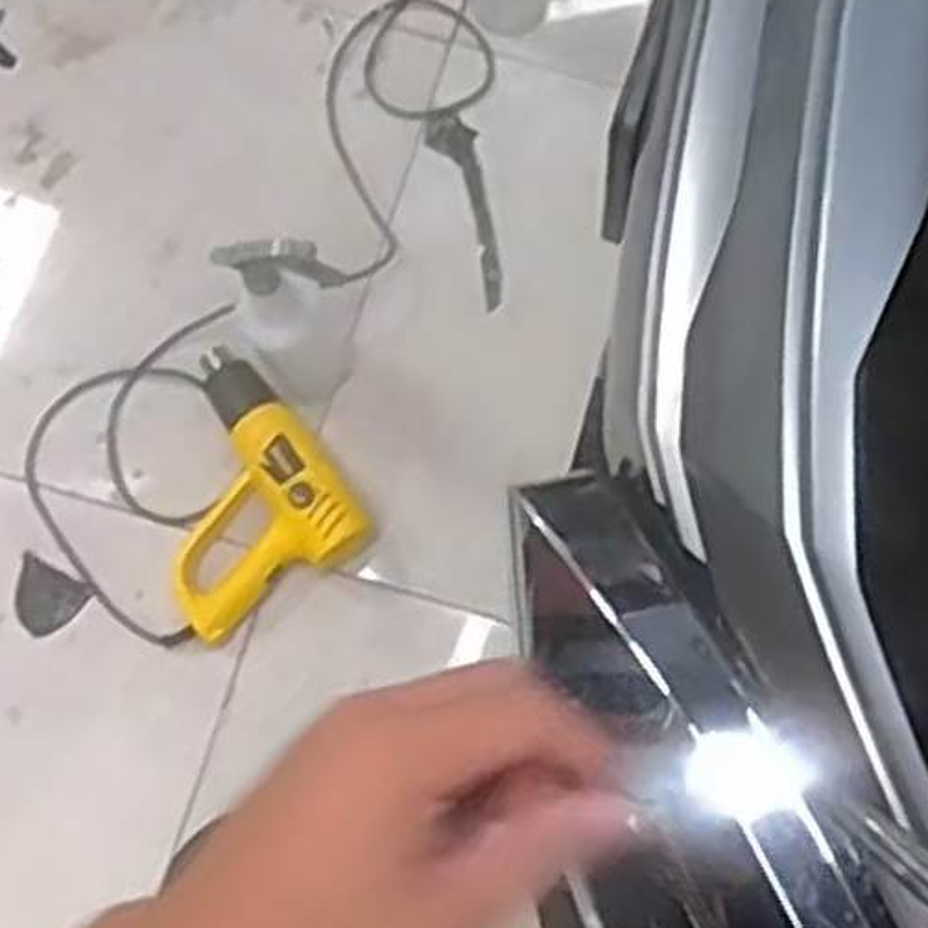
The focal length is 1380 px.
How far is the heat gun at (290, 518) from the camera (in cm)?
138.3
